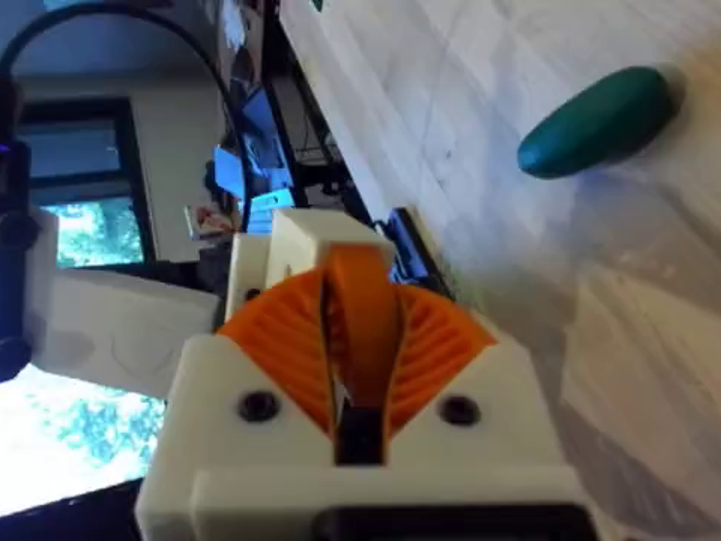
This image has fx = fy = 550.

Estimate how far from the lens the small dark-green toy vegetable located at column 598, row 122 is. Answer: 10 inches
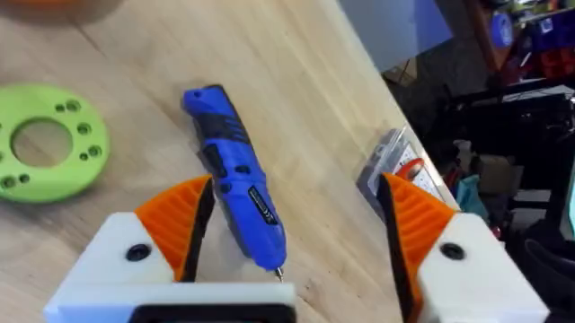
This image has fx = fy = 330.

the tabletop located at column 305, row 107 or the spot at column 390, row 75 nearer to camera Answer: the tabletop located at column 305, row 107
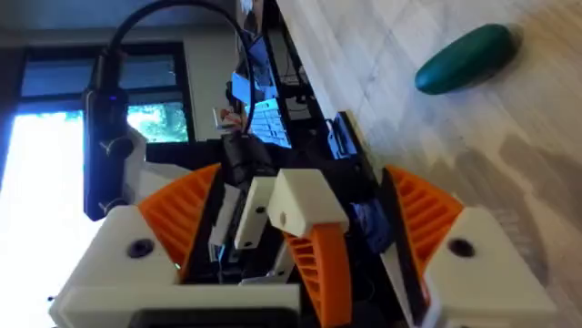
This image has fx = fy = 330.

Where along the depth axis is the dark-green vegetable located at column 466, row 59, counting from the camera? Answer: 9 inches
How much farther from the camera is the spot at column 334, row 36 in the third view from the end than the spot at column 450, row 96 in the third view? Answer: 13 inches
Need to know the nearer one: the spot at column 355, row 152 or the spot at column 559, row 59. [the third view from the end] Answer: the spot at column 559, row 59
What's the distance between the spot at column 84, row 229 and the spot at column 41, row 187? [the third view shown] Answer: 22 inches
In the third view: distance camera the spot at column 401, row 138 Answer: 14 inches
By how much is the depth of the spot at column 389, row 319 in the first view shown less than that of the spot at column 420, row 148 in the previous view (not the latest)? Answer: 15 inches
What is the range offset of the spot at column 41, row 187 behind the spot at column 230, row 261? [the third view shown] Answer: 104 inches
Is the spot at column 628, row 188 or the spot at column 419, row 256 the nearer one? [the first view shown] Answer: the spot at column 628, row 188
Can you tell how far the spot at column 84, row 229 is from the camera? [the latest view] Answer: 114 inches
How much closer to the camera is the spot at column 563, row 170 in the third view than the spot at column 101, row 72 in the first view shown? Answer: 153 inches
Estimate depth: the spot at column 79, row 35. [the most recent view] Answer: 147 inches
